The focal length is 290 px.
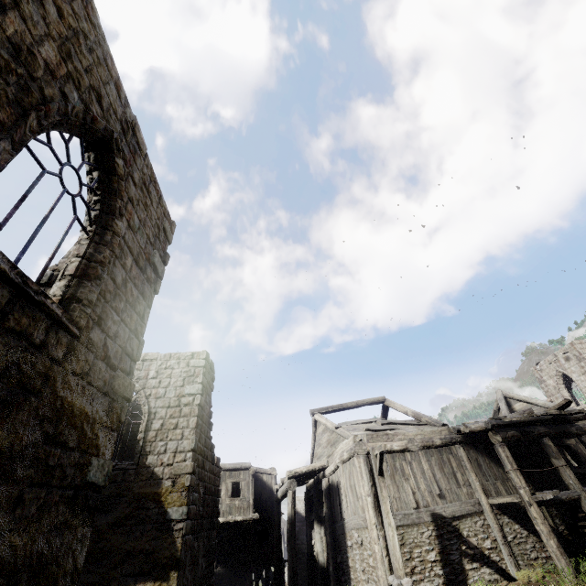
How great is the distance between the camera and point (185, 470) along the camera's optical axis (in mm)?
10625

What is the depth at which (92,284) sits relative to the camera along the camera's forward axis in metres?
4.34

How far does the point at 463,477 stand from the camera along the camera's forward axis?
1268 centimetres

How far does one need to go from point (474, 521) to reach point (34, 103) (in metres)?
17.2

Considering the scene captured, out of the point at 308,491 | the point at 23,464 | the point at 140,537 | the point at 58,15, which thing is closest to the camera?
the point at 23,464

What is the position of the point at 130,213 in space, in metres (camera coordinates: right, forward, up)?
(-3.13, 5.64, 1.52)

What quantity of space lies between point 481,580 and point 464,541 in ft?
3.46

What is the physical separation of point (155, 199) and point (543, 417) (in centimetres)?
1691

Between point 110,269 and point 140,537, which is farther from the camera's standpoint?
point 140,537

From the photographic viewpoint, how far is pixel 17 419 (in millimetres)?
3057

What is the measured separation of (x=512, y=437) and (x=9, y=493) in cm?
1524

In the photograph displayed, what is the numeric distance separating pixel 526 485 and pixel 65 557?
13.8 meters

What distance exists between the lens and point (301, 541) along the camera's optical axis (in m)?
27.1

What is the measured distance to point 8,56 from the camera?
3.06 m

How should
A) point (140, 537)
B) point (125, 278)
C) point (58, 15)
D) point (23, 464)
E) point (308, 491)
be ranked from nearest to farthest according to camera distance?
point (23, 464)
point (58, 15)
point (125, 278)
point (140, 537)
point (308, 491)

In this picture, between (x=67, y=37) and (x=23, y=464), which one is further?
(x=67, y=37)

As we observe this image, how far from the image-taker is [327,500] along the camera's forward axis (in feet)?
49.4

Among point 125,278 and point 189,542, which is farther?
point 189,542

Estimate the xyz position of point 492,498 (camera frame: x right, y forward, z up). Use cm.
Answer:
(833, 1225, -859)

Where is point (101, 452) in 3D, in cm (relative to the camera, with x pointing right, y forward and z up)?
(-294, 449, -245)

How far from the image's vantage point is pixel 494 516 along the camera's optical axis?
1174 cm

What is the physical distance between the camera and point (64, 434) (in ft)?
12.2

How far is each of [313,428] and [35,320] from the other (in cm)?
1740
